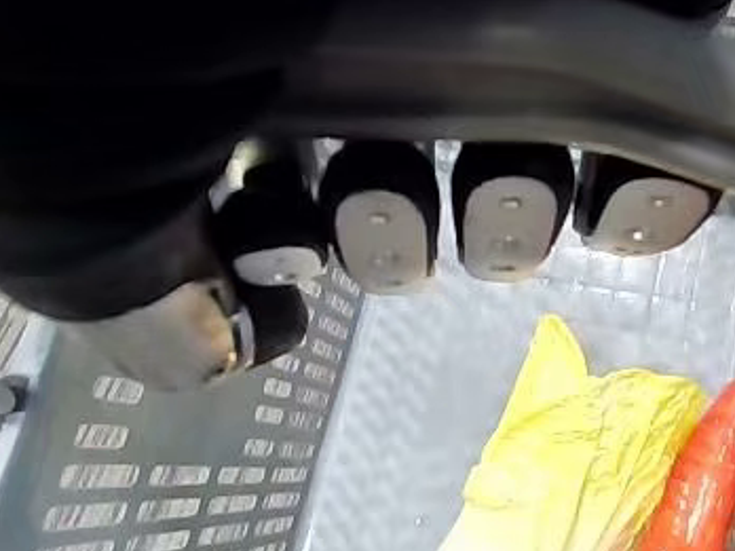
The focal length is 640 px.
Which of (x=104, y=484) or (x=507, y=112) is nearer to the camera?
(x=507, y=112)

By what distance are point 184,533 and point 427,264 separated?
0.723ft

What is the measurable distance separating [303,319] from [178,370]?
0.079 ft

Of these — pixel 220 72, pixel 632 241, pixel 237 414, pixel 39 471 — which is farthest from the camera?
pixel 237 414

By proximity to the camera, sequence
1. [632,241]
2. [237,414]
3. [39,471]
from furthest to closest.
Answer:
[237,414] → [39,471] → [632,241]

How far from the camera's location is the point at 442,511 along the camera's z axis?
32.1 cm

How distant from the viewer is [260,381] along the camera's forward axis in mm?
299

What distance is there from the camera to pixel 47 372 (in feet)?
0.655

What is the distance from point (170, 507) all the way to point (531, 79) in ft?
0.812

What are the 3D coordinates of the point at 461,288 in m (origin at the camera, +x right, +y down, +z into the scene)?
(0.053, 0.007, 0.356)

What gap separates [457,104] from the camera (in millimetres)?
64

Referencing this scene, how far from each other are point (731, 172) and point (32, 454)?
8.14 inches

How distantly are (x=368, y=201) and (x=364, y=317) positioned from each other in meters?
0.289

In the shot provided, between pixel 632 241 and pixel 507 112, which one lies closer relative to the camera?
pixel 507 112

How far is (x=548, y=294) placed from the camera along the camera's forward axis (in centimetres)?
34.5

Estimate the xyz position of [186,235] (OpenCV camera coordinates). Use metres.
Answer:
(-0.021, -0.005, 0.075)

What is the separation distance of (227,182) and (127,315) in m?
0.034

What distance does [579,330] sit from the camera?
0.331 meters

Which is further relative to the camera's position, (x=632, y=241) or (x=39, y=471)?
(x=39, y=471)

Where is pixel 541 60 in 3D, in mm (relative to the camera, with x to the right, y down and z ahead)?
(16, -20, 60)

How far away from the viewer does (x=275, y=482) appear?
0.322 meters

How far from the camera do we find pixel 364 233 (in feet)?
0.296

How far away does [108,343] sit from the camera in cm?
8.6
